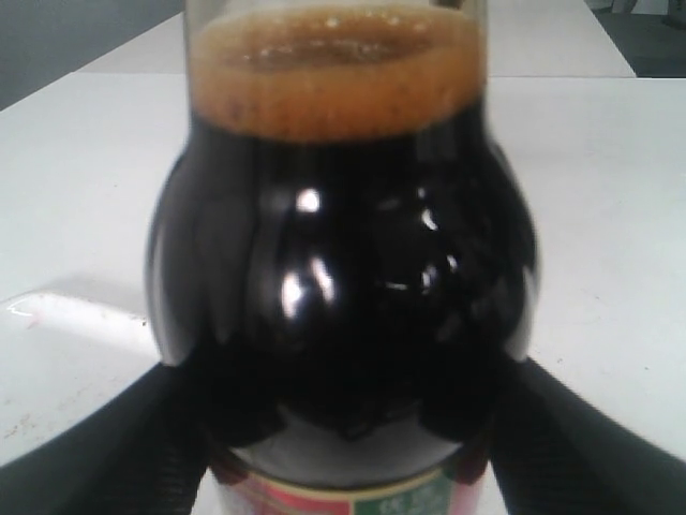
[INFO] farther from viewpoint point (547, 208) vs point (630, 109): Point (630, 109)
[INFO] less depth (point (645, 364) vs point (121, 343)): Point (645, 364)
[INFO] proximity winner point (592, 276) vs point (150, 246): Point (592, 276)
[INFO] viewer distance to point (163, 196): 0.40 m
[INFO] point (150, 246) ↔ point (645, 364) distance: 0.30 m
